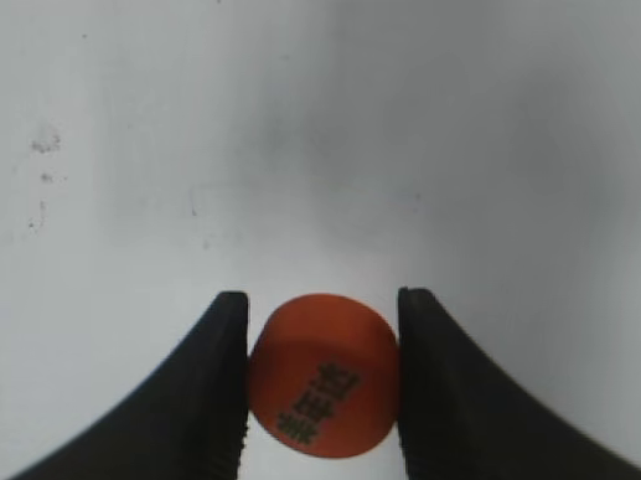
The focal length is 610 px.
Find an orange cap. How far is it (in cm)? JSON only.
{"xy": [324, 377], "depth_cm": 10.4}
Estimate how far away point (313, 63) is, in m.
0.148
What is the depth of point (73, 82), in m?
0.150
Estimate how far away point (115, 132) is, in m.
0.152
